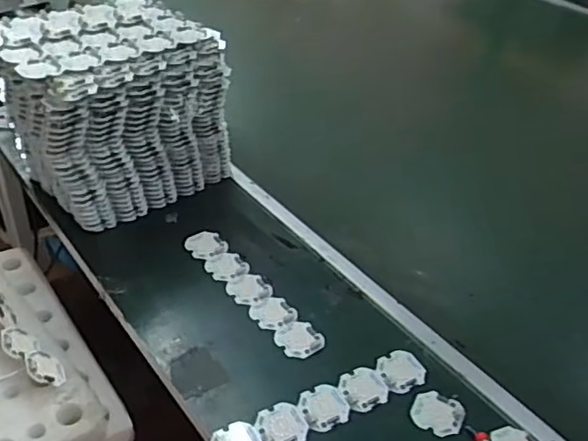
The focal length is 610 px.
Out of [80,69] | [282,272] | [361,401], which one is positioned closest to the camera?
[361,401]

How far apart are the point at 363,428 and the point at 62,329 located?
416 millimetres

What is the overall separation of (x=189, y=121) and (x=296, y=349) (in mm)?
321

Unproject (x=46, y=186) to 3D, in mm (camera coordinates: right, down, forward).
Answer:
(-338, -46, 835)

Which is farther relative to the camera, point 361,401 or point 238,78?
point 238,78

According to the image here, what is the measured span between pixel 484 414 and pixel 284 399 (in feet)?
0.662

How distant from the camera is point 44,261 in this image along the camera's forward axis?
4.020 feet

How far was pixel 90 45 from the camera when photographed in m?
0.721

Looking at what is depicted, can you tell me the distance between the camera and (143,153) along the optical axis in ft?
2.559

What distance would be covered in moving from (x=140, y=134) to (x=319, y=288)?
0.961 ft

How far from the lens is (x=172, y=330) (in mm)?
678

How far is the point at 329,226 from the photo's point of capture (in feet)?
5.592

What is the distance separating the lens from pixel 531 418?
2.011ft

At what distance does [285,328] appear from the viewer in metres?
0.684

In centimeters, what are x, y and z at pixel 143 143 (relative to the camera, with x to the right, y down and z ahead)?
(-18.9, -9.8, 77.1)

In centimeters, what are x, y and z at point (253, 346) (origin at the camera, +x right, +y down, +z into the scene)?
(-4.4, 13.7, 66.4)

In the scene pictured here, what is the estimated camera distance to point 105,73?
0.688 metres

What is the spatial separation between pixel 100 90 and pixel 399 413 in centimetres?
46.9

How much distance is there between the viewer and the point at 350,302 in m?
0.733

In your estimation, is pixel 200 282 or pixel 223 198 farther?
pixel 223 198

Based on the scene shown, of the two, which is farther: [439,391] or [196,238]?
[196,238]

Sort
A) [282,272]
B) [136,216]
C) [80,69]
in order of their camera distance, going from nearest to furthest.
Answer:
[80,69], [282,272], [136,216]

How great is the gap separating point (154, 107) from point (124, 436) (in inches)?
15.13
